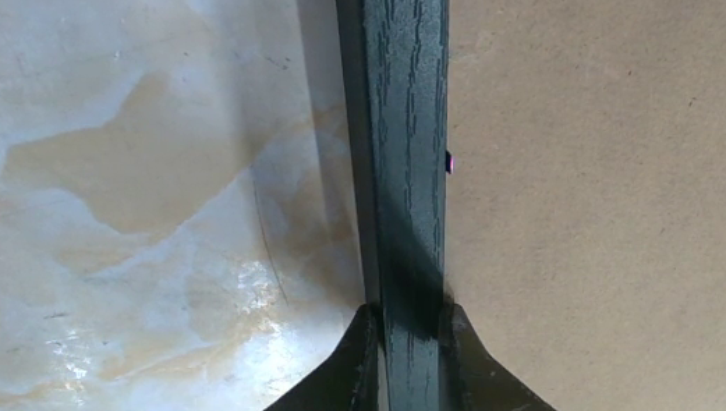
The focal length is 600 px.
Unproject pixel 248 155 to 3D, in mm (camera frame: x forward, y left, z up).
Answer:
(118, 21, 9)

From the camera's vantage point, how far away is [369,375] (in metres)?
0.10

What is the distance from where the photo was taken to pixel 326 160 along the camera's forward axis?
124mm

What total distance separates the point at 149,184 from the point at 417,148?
0.05 m

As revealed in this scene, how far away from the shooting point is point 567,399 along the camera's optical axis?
19.3 cm

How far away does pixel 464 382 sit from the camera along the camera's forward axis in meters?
0.09

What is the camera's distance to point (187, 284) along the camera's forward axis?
0.431 feet

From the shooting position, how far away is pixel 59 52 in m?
0.10

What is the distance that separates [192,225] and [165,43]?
0.04m

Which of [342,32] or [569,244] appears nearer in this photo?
[342,32]

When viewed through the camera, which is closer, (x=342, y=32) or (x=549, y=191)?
(x=342, y=32)

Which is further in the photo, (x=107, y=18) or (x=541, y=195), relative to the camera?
(x=541, y=195)

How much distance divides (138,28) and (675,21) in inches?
4.02

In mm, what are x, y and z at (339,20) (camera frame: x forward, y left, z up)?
(107, 4, 32)

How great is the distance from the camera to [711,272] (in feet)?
0.57

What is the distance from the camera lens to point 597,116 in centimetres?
12.9

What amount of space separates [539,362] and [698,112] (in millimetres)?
84

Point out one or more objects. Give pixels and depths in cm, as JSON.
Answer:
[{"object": "backing board", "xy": [704, 159], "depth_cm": 14.6}, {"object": "rail", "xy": [403, 117], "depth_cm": 11.3}]
